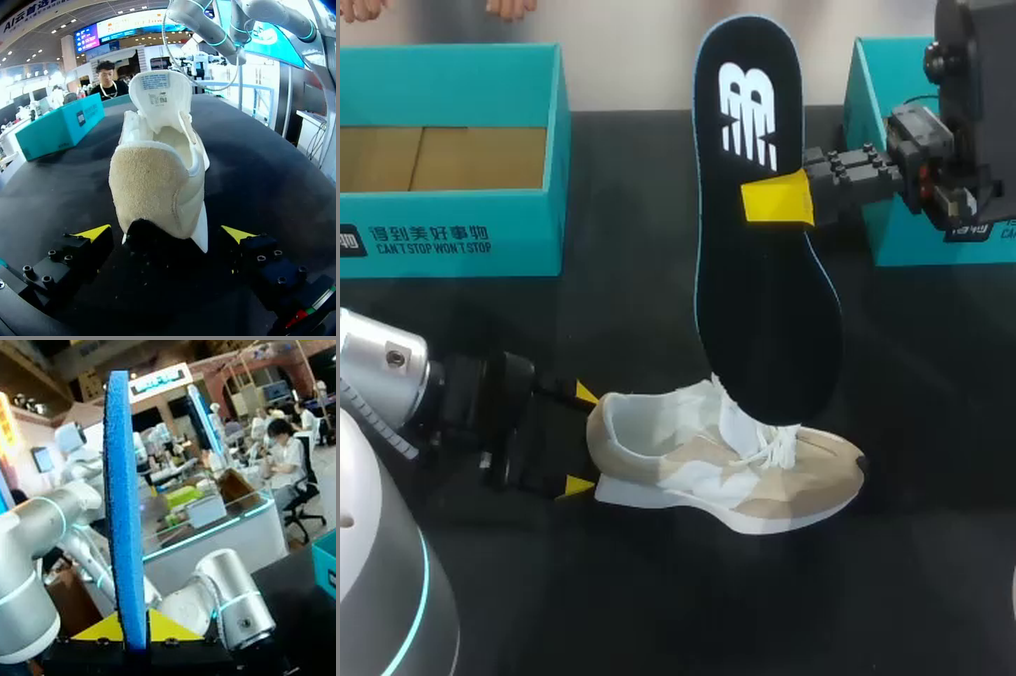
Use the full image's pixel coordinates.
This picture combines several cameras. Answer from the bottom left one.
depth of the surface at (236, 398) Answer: About 6.282 meters from the camera.
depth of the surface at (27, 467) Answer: About 5.002 meters from the camera.
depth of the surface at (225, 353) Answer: About 6.091 meters from the camera.
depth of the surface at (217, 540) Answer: About 1.451 meters from the camera.
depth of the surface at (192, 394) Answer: About 2.779 meters from the camera.
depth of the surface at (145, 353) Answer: About 6.011 meters from the camera.
